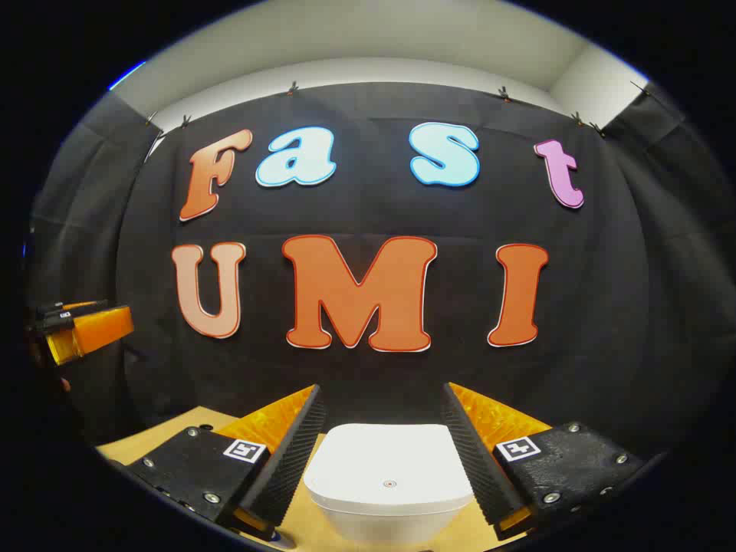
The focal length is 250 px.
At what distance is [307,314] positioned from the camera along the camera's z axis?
0.532m

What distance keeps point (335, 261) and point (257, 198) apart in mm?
271

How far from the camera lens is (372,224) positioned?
51.5 cm

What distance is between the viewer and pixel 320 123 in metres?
0.528

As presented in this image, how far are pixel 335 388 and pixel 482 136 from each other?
0.841 m

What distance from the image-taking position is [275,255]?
528mm

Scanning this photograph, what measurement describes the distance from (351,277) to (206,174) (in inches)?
22.12

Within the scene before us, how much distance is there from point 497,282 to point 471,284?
0.215 feet

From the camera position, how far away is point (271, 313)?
54.3 centimetres

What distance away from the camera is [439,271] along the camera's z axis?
51.1 centimetres

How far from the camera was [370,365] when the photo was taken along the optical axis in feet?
1.782

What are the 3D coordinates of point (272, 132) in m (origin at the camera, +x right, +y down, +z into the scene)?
(-0.273, -0.457, 0.538)

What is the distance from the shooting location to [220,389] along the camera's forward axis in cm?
59.4

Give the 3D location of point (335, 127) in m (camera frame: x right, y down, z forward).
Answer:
(-0.090, -0.438, 0.525)

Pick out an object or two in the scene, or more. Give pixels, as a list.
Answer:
- white garbage bin (389, 478)
